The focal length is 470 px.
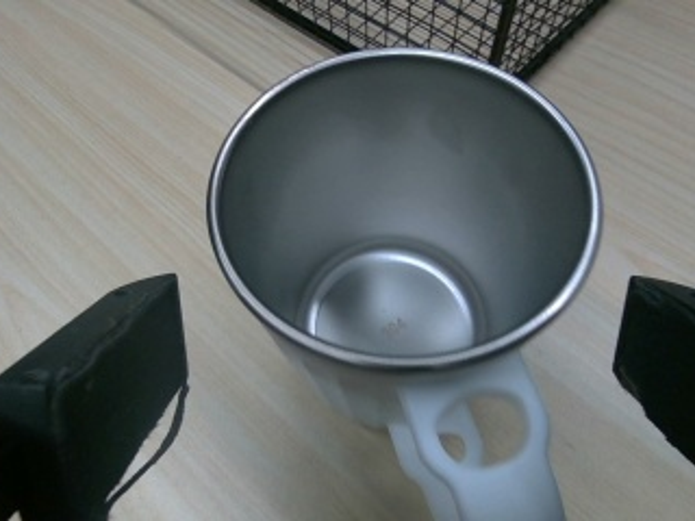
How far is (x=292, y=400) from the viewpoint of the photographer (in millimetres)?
183

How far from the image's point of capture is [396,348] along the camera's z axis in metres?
0.14

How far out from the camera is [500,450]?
0.17 meters

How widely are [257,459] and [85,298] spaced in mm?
105

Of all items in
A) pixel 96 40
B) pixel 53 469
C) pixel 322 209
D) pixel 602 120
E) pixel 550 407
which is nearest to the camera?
pixel 53 469

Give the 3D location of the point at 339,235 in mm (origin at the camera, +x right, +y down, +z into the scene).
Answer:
(-2, -8, 151)

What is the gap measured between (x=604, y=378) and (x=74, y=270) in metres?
0.23

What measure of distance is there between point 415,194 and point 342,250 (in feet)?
0.10

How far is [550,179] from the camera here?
0.343 feet

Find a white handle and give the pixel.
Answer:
(478,450)

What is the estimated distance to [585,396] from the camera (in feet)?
0.59

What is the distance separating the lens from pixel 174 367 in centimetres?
8.5

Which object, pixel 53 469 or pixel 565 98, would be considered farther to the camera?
pixel 565 98

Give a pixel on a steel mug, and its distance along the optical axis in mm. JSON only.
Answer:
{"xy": [405, 218], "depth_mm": 150}

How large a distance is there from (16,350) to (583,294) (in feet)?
0.79

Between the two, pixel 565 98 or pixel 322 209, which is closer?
pixel 322 209

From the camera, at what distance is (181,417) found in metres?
0.18

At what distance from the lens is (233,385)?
18.7 cm

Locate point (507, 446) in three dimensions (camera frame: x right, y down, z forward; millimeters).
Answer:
(59, 68, 172)
